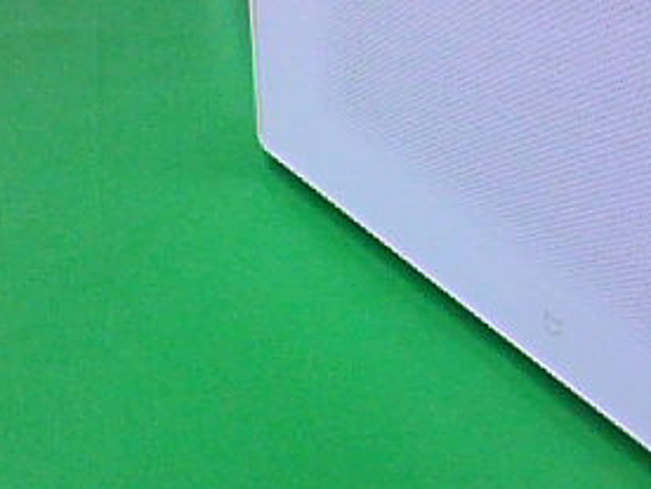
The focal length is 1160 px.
Q1. camera to the spot at [340, 171] distance pls
Use inches. Digits only.
A1. 20.8

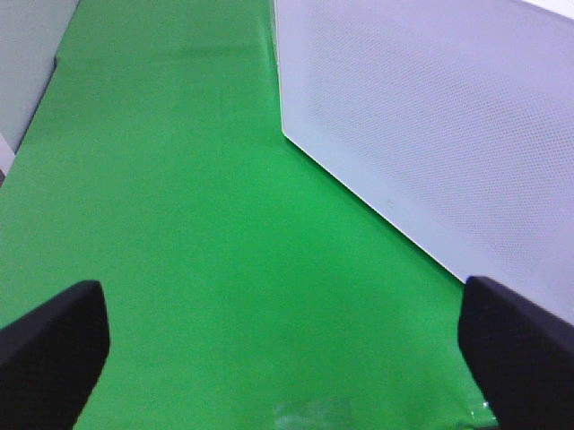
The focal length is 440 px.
Q2. camera to the white dotted panel at [430, 134] distance pls
Use inches. Digits only.
A2. 13.5

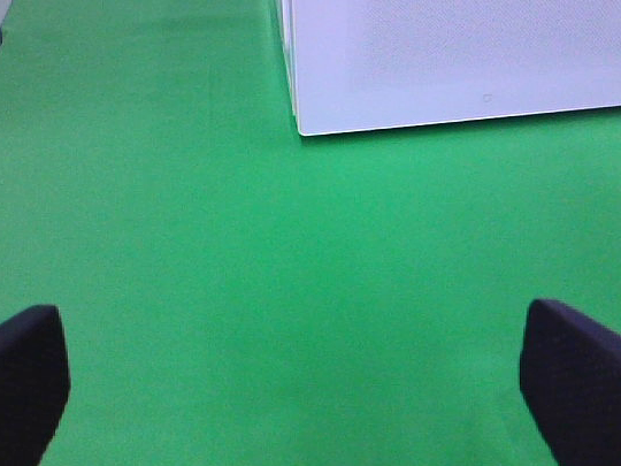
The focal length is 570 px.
Q3. camera to the white box-shaped microwave oven at [447, 38] distance pls
Use inches. Digits only.
A3. 19.6

